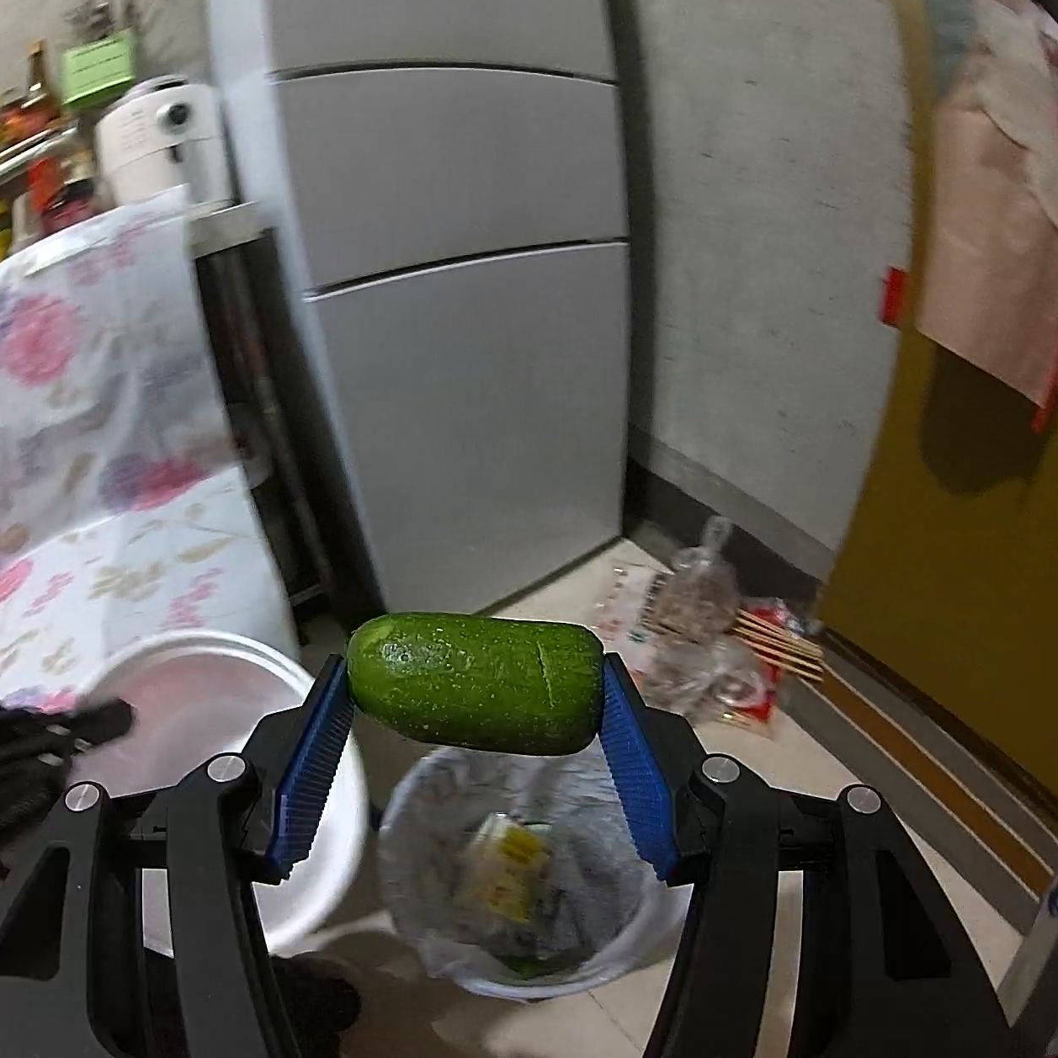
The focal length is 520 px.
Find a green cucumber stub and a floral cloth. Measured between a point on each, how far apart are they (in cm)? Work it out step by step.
Green cucumber stub: at (486, 683), depth ~ 10.8 cm
Floral cloth: at (42, 436), depth ~ 44.1 cm
Difference in the image plane ~ 52.1 cm
Depth difference = 44.1 - 10.8 = 33.3 cm
Total distance = sqrt(difference in the image plane**2 + depth difference**2) = sqrt(52.1**2 + 33.3**2) = 61.8 cm
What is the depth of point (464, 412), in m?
0.702
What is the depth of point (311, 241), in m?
0.482
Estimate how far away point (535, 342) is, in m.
0.705
